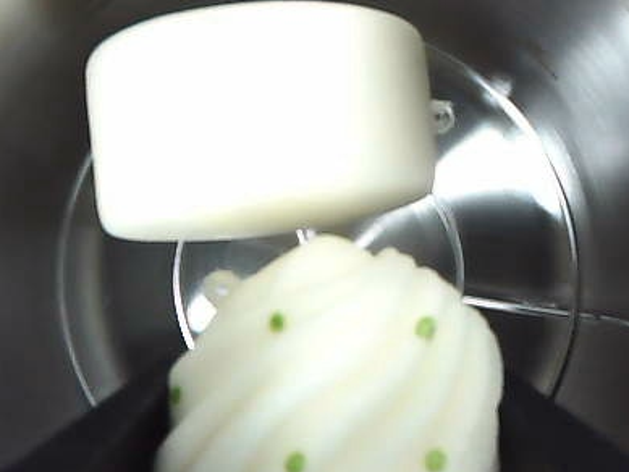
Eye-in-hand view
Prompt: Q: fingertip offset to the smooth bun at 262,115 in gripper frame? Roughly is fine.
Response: 1cm left, 4cm up and 0cm forward.

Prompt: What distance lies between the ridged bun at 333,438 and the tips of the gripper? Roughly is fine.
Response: 3cm.

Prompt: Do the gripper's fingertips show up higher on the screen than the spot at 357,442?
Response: Yes.

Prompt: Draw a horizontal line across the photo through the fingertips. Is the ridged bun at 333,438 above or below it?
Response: Below.

